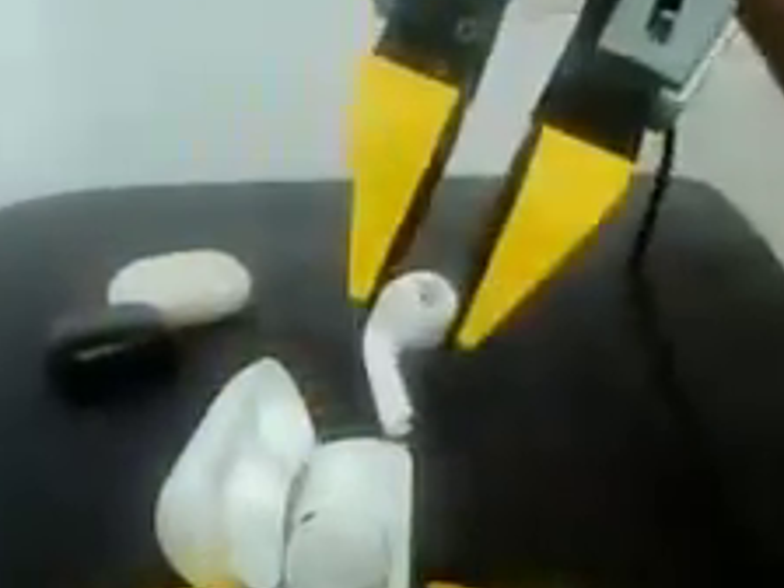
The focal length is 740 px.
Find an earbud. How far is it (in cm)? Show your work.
Position in the image: (407, 320)
Edges: (374, 406), (430, 274)
Span in pixels = √((430 − 374)² + (406 − 274)²) = 143 px
Real span ≈ 2.8 cm
Distance from the camera = focal length × real span ÷ span in pixels = 740 × 2.8 ÷ 143 = 14.5 cm
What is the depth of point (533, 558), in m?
0.149
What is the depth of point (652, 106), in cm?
14.1
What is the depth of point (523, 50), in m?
0.655
